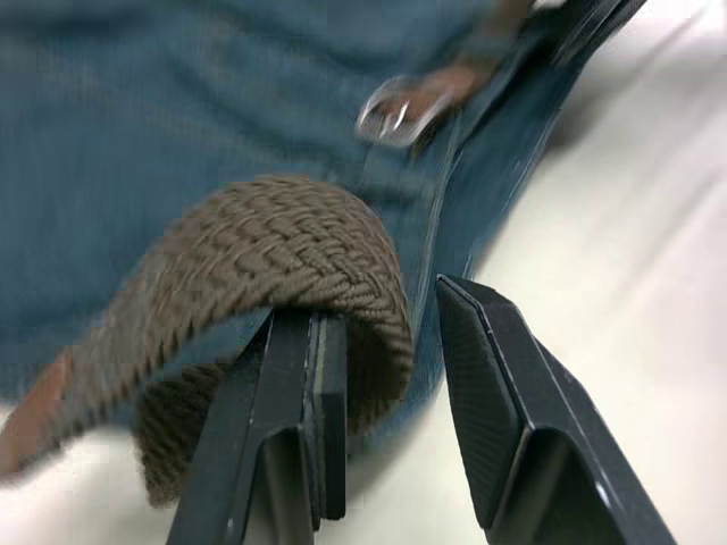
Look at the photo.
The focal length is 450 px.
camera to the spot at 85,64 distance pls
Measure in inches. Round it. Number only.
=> 10
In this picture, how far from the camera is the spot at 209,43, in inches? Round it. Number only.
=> 10
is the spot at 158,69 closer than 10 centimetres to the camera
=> no
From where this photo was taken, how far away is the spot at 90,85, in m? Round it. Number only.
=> 0.24
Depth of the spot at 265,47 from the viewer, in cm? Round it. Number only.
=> 26
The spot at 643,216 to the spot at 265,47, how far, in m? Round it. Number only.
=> 0.24
